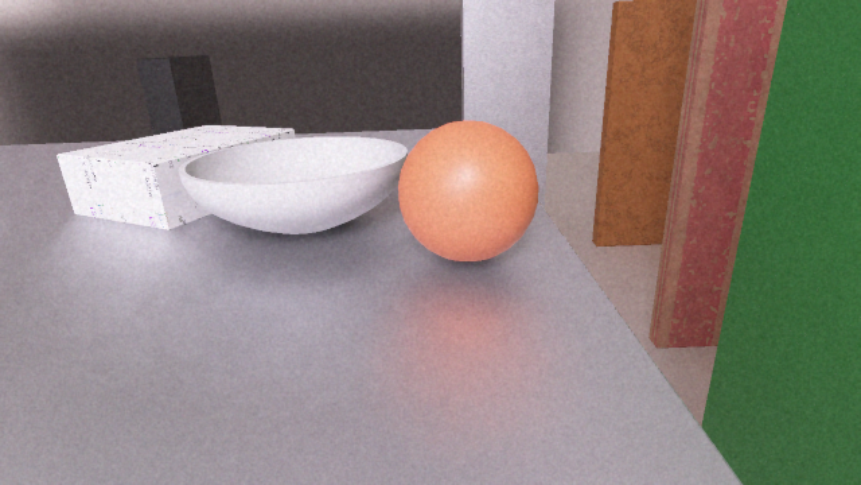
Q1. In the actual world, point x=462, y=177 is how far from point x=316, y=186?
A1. 8 centimeters

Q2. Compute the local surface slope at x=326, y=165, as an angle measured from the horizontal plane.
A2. 51 deg

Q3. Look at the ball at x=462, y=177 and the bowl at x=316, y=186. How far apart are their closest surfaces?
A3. 2 centimeters

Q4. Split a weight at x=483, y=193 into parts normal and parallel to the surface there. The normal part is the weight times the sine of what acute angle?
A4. 13 deg

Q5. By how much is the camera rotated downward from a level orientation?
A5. 22 deg

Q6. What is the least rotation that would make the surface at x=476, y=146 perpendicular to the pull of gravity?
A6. 38 deg

